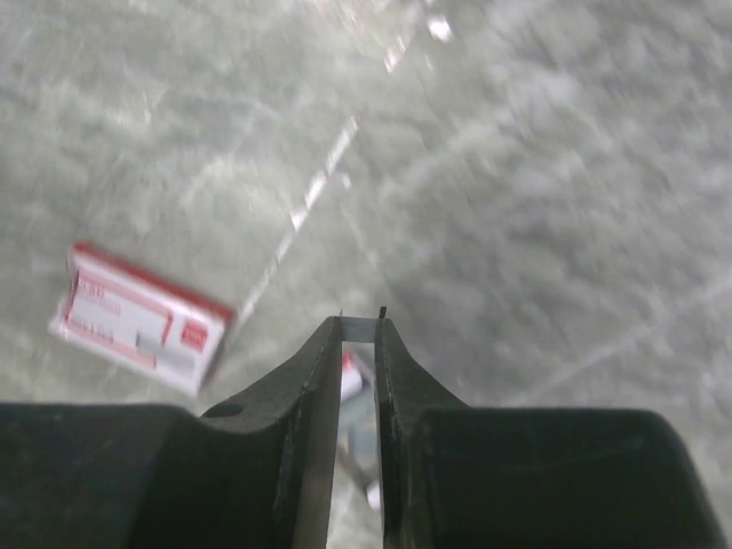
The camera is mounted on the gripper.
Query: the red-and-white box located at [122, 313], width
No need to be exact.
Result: 4 centimeters
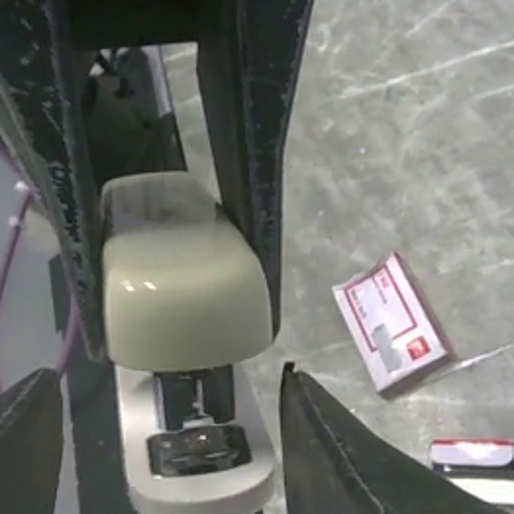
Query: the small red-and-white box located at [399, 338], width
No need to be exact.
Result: 4 centimeters
